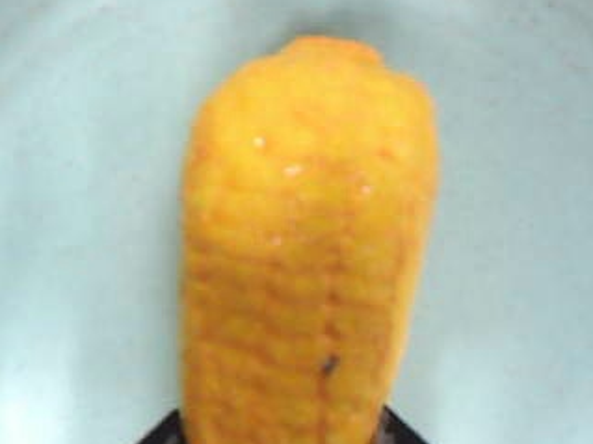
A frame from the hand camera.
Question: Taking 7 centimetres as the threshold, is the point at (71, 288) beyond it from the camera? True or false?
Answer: true

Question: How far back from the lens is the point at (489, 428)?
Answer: About 16.1 centimetres.

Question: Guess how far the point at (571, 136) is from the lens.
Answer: 15.8 centimetres from the camera.

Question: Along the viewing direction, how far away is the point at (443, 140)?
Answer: Its depth is about 15.7 centimetres.

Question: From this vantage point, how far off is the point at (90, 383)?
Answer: 15.3 centimetres, roughly.

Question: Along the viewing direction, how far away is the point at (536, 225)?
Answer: Looks like 15.9 centimetres.

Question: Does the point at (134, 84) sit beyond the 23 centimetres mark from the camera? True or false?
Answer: false

